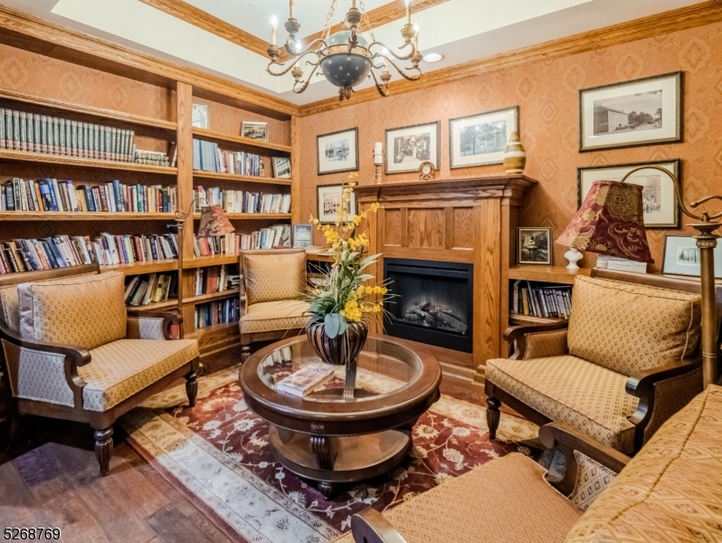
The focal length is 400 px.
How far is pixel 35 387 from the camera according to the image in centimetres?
206

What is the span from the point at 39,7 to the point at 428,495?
11.2 ft

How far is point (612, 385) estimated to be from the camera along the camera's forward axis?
1.85 meters

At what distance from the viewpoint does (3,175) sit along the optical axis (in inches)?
107

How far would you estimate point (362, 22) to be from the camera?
322 cm

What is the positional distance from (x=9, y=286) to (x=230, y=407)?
144 centimetres

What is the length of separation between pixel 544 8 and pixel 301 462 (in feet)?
10.0

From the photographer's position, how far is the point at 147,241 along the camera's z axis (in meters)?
3.36

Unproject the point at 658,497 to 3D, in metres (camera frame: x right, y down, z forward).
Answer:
(0.40, 0.30, 0.54)

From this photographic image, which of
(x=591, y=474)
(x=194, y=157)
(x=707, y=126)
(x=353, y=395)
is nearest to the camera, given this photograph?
(x=591, y=474)

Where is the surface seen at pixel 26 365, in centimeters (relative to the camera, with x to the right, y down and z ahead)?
(-174, 49, 208)

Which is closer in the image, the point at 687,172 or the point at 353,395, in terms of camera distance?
the point at 353,395

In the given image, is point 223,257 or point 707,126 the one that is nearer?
point 707,126

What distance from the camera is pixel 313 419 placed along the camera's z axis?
5.20 feet

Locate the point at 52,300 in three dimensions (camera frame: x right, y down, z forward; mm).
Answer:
(-1665, 159, 2156)

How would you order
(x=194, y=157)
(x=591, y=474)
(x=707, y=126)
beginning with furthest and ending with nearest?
1. (x=194, y=157)
2. (x=707, y=126)
3. (x=591, y=474)

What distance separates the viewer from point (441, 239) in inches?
128

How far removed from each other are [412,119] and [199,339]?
2.82 m

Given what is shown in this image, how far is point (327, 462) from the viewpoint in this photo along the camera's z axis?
1.76 metres

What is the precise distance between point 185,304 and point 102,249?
0.79 m

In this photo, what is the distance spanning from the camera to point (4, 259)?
8.59 ft

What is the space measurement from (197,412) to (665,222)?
3327 millimetres

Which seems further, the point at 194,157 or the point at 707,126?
the point at 194,157
